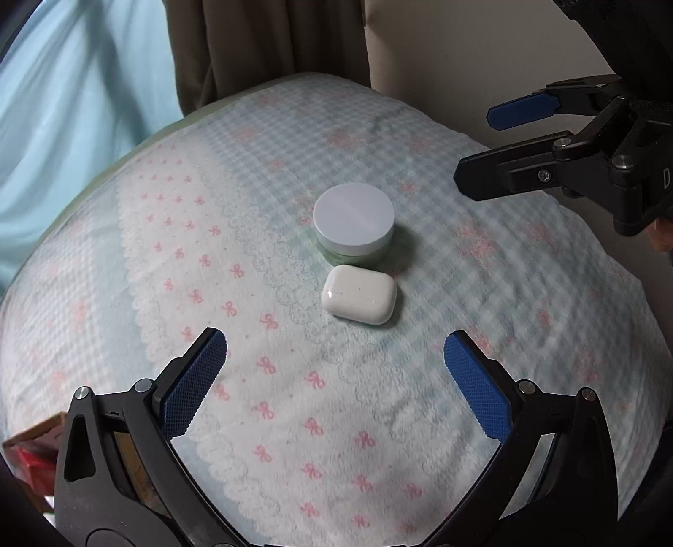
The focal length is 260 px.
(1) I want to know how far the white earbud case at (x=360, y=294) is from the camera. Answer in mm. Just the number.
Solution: 198
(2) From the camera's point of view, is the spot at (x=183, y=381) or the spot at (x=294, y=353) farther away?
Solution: spot at (x=294, y=353)
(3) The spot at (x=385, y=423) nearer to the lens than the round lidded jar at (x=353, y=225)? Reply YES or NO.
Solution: YES
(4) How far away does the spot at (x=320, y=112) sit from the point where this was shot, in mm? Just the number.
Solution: 352
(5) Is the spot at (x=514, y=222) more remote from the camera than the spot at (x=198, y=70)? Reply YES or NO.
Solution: NO
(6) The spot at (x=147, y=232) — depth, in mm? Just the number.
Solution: 262
